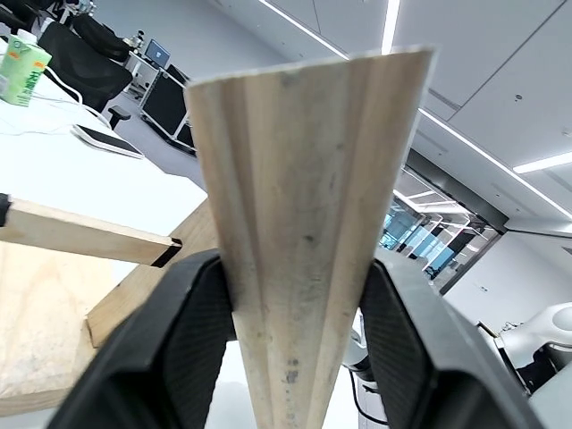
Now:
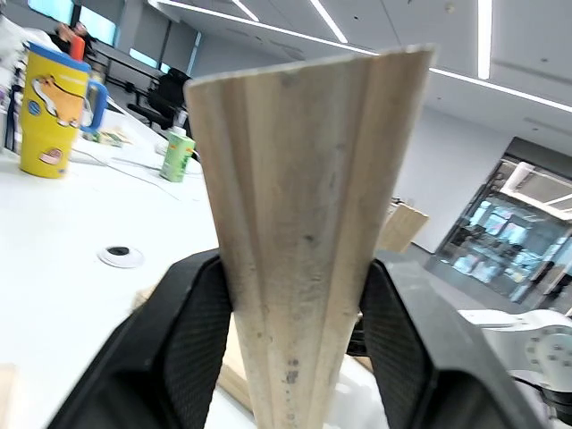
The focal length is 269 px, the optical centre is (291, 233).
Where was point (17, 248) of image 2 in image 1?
out of view
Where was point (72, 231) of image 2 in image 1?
out of view
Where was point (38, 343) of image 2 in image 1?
out of view
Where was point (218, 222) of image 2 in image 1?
on the gripper
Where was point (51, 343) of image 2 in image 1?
out of view
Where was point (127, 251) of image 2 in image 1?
out of view
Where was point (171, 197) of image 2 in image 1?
[4, 123]
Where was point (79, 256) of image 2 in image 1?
out of view
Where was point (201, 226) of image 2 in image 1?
[47, 168]
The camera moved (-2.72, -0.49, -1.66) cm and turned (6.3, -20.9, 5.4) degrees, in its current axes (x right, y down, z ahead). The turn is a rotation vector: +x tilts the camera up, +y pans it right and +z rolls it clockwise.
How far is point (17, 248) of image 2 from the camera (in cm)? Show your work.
Same point in image 1: out of view, so can't triangulate
Depth: about 31.7 cm
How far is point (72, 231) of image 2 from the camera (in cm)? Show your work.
Same point in image 1: out of view, so can't triangulate
Depth: about 39.0 cm
